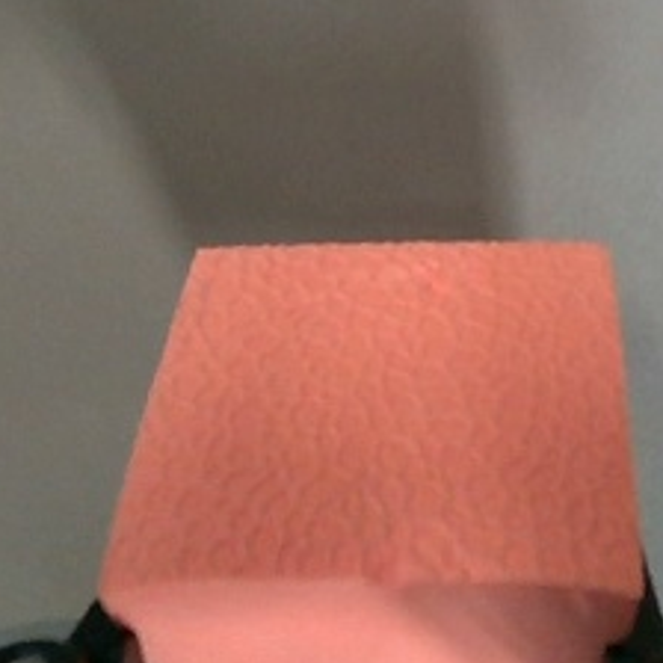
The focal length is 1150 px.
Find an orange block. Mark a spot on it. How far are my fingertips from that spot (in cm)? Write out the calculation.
Where the fingertips would meet: pixel (393, 606), depth ≈ 16.4 cm
Orange block: pixel (374, 572), depth ≈ 11.8 cm
Forward = object depth − fingertip depth = 11.8 − 16.4 = -4.6 cm
Right of the fingertips ≈ 0.1 cm
Down from the fingertips ≈ -2.1 cm
Straight-line distance = √(forward² + right² + down²) = √((-4.6)² + 0.1² + (-2.1)²) = 5.1 cm
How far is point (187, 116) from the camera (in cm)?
22.9
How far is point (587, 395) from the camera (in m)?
0.14
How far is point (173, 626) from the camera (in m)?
0.12
